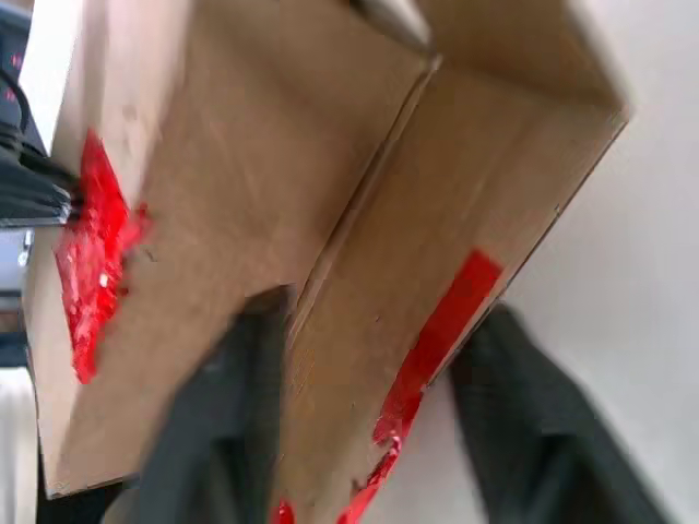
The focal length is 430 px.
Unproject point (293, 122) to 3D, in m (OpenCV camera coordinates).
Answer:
(-0.011, -0.030, 0.096)

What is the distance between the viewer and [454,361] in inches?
2.96

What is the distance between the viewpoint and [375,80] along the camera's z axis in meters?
0.104

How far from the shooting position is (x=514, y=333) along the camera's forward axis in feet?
0.226

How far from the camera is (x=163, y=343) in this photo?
0.106 metres

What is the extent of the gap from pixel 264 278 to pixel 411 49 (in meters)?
0.068

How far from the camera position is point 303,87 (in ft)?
0.306

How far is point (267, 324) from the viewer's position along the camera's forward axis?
0.076 m

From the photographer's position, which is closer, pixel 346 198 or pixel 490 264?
pixel 490 264

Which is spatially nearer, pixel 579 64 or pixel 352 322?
pixel 579 64

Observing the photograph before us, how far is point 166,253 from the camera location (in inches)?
3.76

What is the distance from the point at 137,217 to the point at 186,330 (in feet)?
0.111

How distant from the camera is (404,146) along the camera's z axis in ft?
0.354

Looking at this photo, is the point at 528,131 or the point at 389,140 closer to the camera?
the point at 528,131

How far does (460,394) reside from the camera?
2.87 inches

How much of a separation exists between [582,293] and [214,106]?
7.9cm

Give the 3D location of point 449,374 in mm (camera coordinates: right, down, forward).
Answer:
(19, 21, 77)

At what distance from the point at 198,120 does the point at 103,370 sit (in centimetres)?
6.5

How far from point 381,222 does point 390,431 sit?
0.049 metres

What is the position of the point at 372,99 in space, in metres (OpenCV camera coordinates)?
(0.007, -0.039, 0.107)

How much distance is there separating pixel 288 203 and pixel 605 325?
74mm
